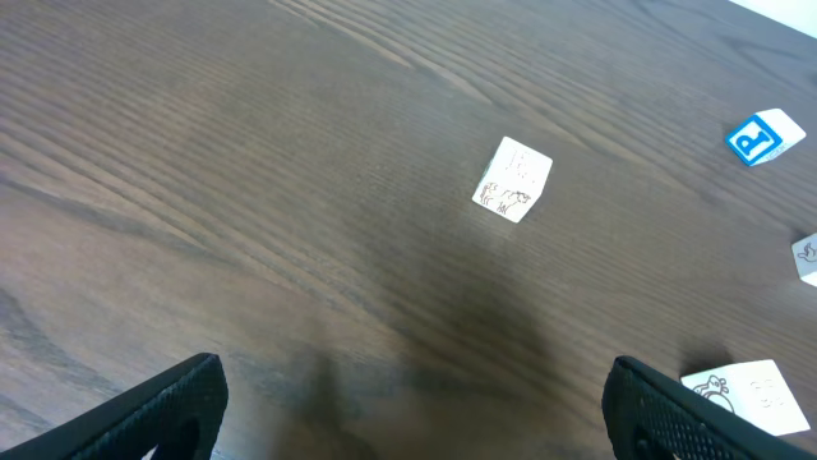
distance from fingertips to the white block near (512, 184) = 145 mm
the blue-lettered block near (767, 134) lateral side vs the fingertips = Right
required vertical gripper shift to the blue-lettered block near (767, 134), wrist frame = Up: 3 mm
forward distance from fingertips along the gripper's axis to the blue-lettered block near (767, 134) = 231 mm
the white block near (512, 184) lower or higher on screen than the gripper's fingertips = Higher
